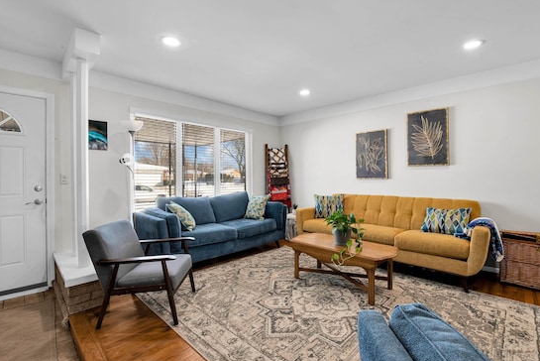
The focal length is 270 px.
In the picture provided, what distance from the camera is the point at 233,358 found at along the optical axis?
5.81 feet

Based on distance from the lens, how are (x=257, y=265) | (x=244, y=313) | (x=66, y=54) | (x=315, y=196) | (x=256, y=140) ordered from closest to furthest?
(x=244, y=313), (x=66, y=54), (x=257, y=265), (x=315, y=196), (x=256, y=140)

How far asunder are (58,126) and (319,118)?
3.99 meters

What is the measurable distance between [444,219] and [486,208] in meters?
0.66

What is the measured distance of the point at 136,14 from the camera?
2205mm

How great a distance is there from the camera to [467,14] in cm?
213

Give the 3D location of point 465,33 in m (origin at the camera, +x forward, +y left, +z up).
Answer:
(2.42, -1.81, 1.36)

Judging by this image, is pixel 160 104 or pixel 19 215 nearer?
pixel 19 215

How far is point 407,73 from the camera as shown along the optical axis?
341 cm

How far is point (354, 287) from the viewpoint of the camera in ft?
9.23

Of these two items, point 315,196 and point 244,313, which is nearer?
point 244,313

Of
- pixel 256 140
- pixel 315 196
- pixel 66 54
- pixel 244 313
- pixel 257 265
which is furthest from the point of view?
pixel 256 140

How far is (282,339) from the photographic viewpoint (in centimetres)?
195

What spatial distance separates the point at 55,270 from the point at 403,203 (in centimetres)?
443

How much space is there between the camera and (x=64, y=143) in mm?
3151

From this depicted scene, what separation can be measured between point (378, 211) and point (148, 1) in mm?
3789

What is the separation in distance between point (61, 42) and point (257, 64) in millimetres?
1961

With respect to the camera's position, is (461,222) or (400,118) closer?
(461,222)

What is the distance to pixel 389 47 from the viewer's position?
8.88ft

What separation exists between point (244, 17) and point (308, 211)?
307 cm

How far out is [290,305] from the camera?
2.43m

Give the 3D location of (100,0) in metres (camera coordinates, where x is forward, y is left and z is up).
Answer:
(2.04, 1.28, 1.36)

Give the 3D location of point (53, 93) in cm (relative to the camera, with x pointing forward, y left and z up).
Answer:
(310, 247, 99)
